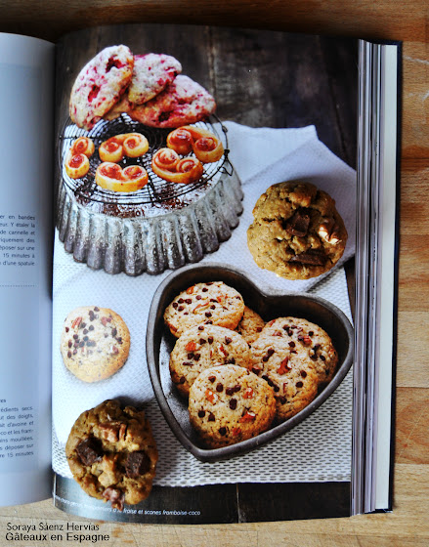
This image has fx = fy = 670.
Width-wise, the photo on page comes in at 15.1 centimeters.
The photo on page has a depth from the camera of 34.3 centimeters.
